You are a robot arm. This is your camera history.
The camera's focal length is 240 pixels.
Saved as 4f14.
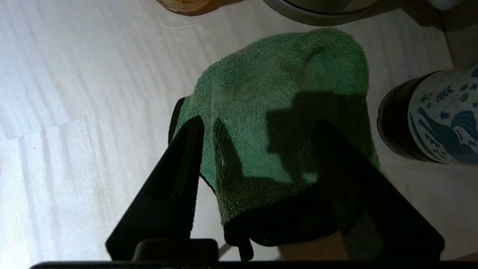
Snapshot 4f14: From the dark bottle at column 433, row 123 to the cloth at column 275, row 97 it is 10 centimeters.
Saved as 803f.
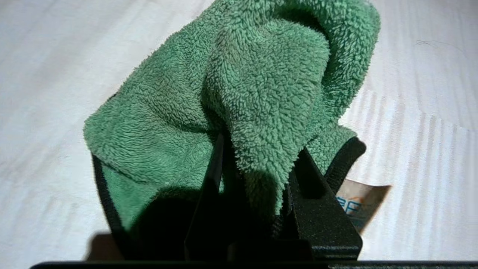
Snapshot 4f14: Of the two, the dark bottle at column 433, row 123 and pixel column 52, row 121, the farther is pixel column 52, row 121.
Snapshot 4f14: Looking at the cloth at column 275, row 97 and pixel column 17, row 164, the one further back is pixel column 17, row 164.
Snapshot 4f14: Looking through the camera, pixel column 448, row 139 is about 13 centimeters away.
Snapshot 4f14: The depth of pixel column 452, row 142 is 13 centimeters.
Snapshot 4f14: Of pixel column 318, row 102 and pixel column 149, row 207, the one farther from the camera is pixel column 318, row 102.
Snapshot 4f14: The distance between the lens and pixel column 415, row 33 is 20 centimeters.
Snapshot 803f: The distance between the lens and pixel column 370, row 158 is 16 centimeters.
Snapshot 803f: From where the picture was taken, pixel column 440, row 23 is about 22 centimeters away.
